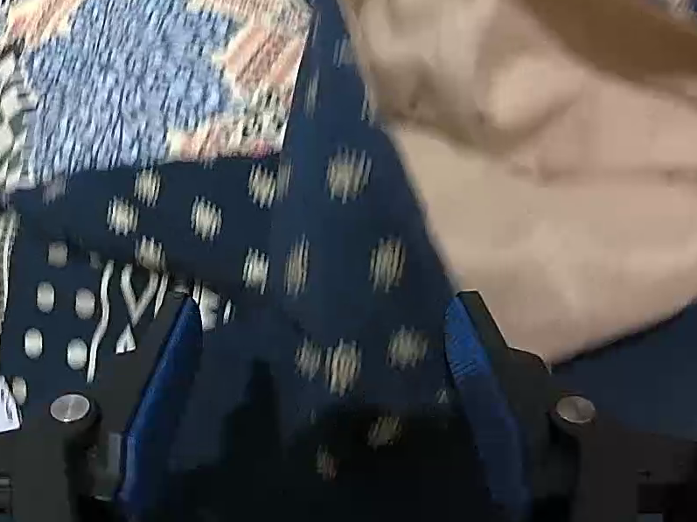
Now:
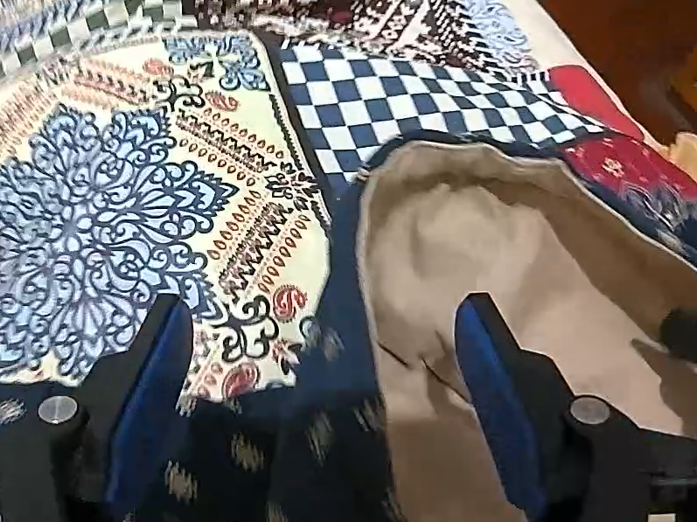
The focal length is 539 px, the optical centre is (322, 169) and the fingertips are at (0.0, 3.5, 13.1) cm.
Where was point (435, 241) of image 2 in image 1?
[406, 8]
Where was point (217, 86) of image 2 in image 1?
out of view
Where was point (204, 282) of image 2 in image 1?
[223, 88]
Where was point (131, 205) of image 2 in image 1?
[158, 43]
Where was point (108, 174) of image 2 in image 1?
[137, 27]
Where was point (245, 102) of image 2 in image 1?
out of view
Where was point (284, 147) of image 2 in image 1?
out of view
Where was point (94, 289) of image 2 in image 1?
[128, 110]
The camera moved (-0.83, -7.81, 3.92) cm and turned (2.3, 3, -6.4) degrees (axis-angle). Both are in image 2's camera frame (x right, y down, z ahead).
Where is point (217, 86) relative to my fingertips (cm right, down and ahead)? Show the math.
In image 1: out of view, so can't triangulate
Estimated depth ≈ 26.9 cm
Right of the camera ≈ -5.4 cm
Down from the camera ≈ -4.2 cm
From the fingertips = (right, down, depth) − fingertips = (-5.4, -4.2, 26.9) − (0.0, 3.5, 13.1) = (-5.4, -7.7, 13.8) cm
Would the fingertips close on that exact spot? no
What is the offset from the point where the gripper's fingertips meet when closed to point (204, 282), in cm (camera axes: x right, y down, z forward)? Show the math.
In image 1: (223, 88)
Lens distortion: small
With the camera's turn undone = (223, 88) rotated by (-2.3, -3, 6.4) degrees = (203, 97)
Shift in y = 97 − 282 = -185 px
Pixels from centre = 97 − 169 = -72 px
Depth = (focal length × move down − pixels from centre × move ahead) / shift = (539 × (-7.81) − (-72) × 3.92) / (-185) = (-4209.59 − (-282.24)) / (-185) = -3927.35 / (-185) = 21.2 cm
Right of the camera ≈ -4.8 cm
Down from the camera ≈ 4.6 cm
From the fingertips = (right, down, depth) − fingertips = (-4.8, 4.6, 21.2) − (0.0, 3.5, 13.1) = (-4.8, 1.1, 8.1) cm
Would the fingertips close on that exact spot? no
